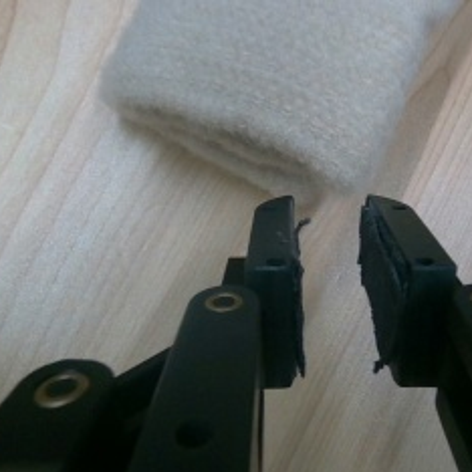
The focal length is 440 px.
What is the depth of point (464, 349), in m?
0.070
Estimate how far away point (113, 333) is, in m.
0.129
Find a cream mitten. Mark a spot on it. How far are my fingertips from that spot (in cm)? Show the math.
Where the fingertips would meet: pixel (320, 223), depth ~ 10.8 cm
Cream mitten: pixel (269, 81), depth ~ 12.2 cm
Forward = object depth - fingertip depth = 12.2 - 10.8 = 1.4 cm
Right of the fingertips ~ -1.4 cm
Down from the fingertips ~ -4.0 cm
Distance = sqrt(forward**2 + right**2 + down**2) = sqrt(1.4**2 + (-1.4)**2 + (-4.0)**2) = 4.5 cm
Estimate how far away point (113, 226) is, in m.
0.134
